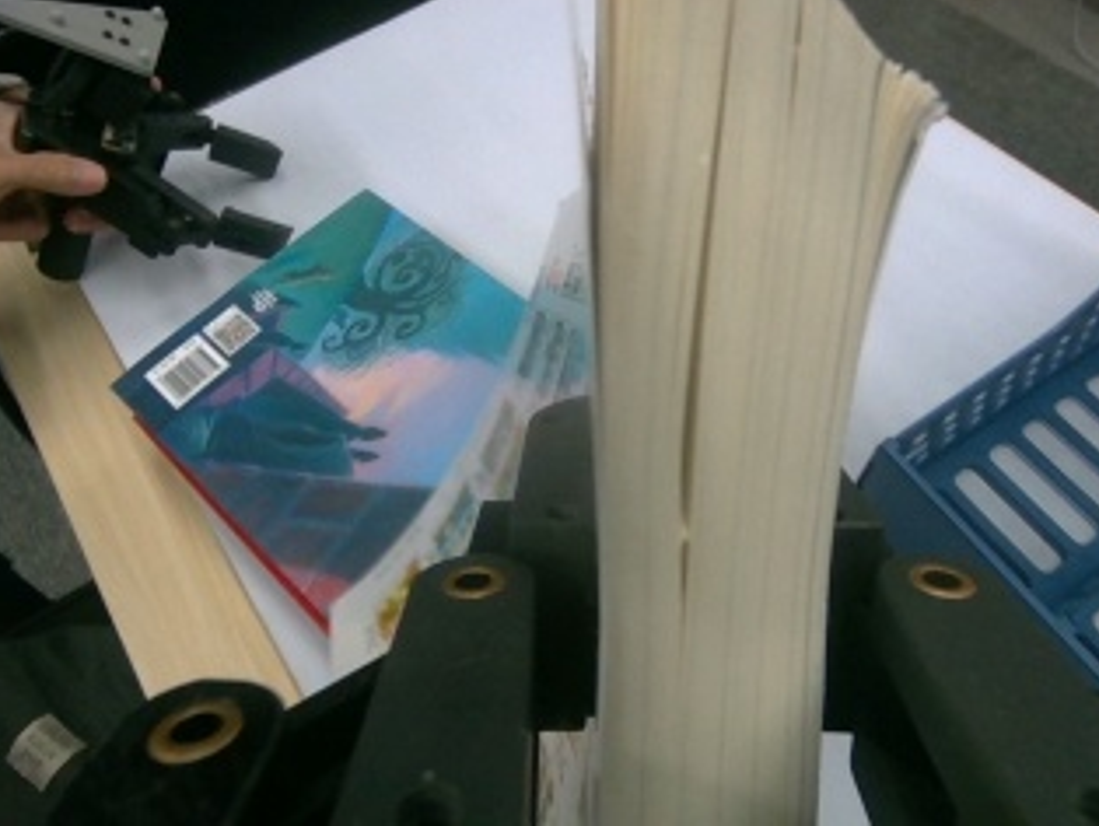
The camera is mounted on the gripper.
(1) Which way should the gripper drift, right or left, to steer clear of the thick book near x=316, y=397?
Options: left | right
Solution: right
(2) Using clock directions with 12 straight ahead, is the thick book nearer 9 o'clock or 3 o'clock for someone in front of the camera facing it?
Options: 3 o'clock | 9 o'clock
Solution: 3 o'clock
